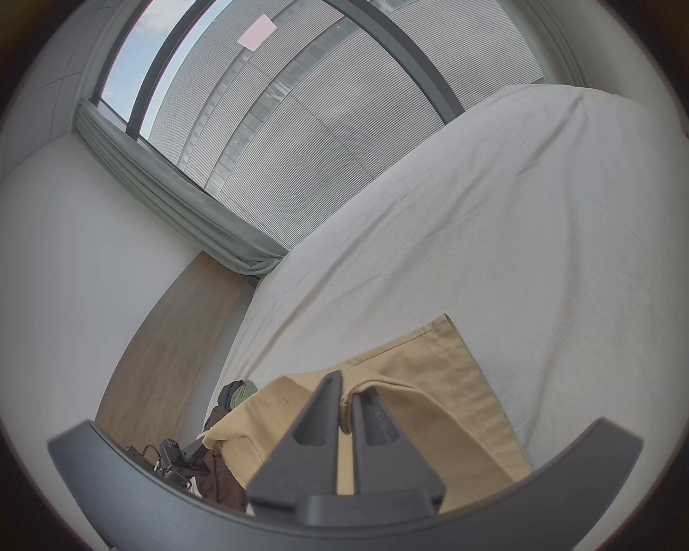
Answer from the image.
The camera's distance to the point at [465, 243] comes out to 10.2 in.
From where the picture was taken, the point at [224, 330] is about 37.4 in away.
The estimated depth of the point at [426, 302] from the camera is 10.0 in.
